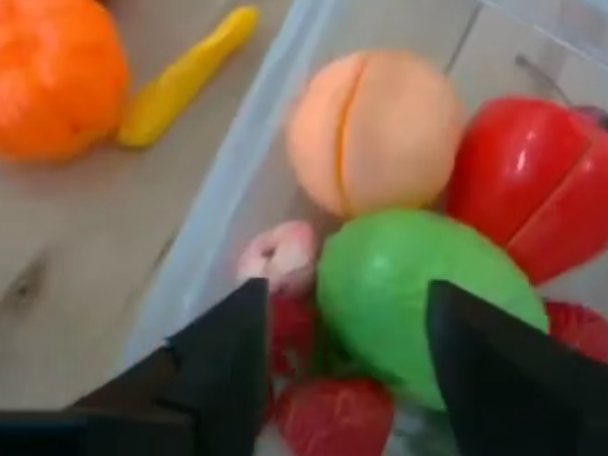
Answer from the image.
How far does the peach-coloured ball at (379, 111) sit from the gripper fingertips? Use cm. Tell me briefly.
About 5.9 cm from the peach-coloured ball at (379, 111).
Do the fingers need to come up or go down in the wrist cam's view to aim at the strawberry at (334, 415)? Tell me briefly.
Looks like down.
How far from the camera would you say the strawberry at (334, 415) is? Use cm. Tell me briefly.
Roughly 13.4 cm.
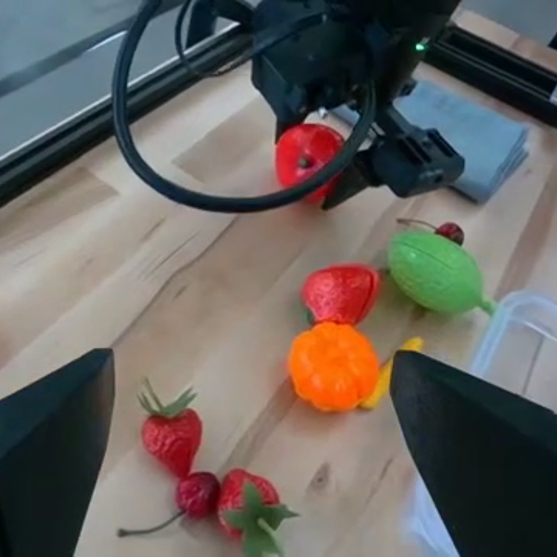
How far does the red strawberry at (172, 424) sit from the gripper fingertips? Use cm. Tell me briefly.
About 16.1 cm from the red strawberry at (172, 424).
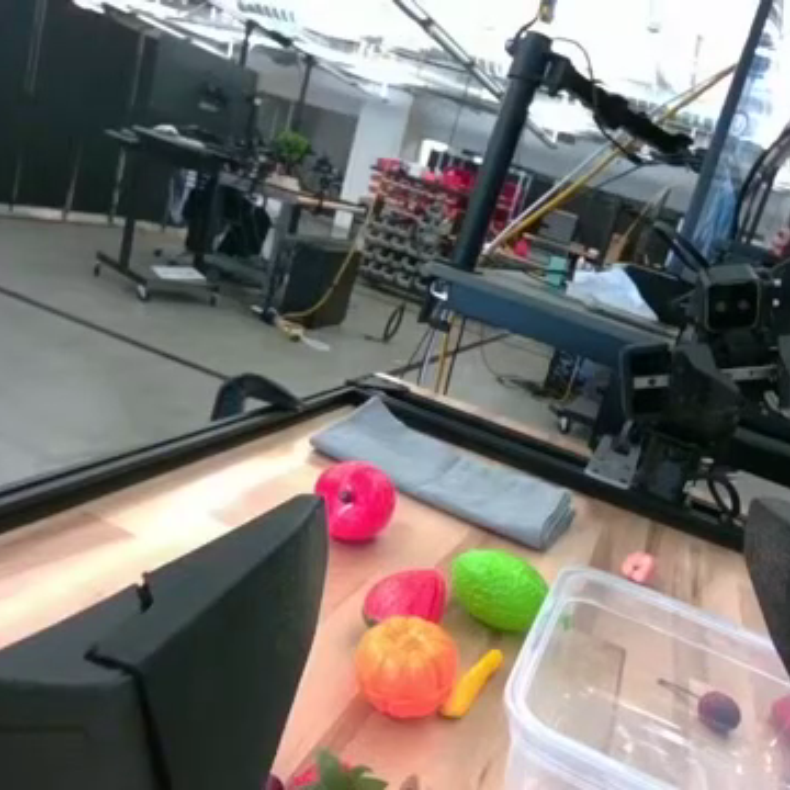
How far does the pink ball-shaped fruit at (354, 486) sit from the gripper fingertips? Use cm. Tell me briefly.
About 33.7 cm from the pink ball-shaped fruit at (354, 486).
